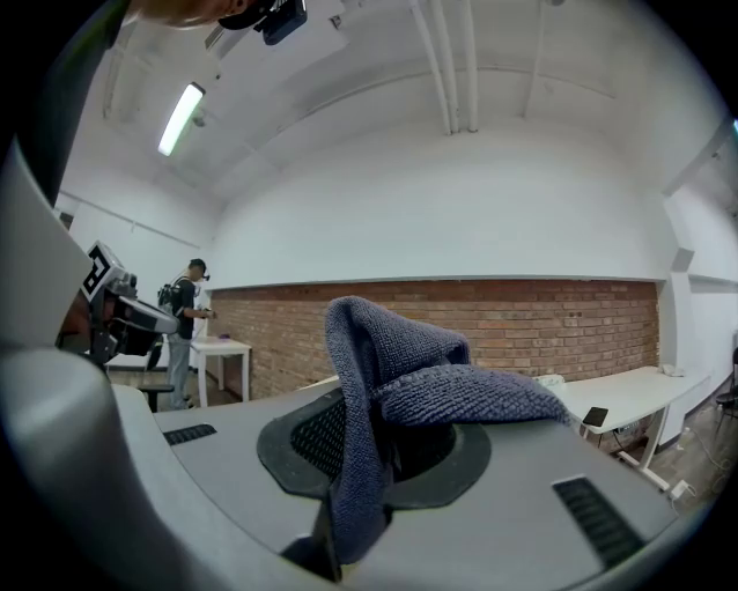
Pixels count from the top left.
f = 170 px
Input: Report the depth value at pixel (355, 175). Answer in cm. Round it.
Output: 141 centimetres
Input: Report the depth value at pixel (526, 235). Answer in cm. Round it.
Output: 79 centimetres
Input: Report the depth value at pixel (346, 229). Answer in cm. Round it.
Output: 132 centimetres
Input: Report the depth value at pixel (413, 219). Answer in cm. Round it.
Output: 111 centimetres
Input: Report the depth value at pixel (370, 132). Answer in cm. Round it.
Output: 149 centimetres
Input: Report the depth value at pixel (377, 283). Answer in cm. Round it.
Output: 127 centimetres
